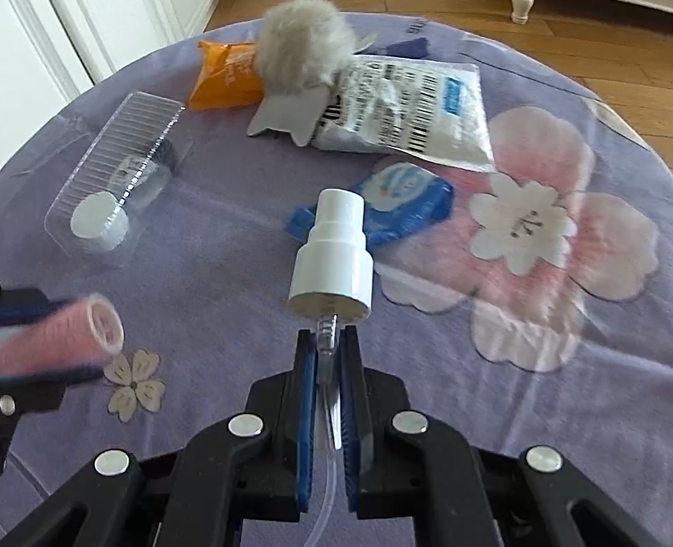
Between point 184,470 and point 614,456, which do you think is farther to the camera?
point 614,456

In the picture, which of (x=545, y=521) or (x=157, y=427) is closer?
(x=545, y=521)

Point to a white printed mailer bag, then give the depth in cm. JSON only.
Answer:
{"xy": [406, 108], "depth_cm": 22.6}

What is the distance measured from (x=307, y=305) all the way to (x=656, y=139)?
1.242 metres

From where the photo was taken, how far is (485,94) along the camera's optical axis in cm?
24.9

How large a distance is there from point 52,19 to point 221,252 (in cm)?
69.1

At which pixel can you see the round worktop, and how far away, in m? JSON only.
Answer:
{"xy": [650, 401], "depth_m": 0.153}

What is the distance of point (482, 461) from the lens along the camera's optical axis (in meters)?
0.074

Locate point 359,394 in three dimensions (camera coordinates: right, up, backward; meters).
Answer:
(0.005, -0.025, -0.087)

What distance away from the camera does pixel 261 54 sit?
0.781 ft

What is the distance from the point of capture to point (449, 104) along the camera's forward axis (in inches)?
8.98

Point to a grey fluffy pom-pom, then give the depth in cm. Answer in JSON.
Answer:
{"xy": [305, 46], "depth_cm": 22.1}

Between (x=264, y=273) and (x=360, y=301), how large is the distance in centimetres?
11.2

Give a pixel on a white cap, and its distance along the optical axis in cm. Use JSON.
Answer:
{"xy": [98, 220], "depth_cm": 21.9}

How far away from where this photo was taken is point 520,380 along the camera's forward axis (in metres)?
0.173

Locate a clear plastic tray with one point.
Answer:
(114, 178)

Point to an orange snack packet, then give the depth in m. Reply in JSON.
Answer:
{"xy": [225, 74], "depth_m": 0.255}

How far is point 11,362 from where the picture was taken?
0.477 ft

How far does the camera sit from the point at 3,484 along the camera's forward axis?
164 millimetres

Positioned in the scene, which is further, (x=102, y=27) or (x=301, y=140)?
(x=102, y=27)

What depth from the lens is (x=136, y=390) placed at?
0.189 meters

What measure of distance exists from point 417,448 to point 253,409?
0.119 ft

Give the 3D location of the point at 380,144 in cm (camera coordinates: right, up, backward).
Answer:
(2.4, 7.0, -22.5)
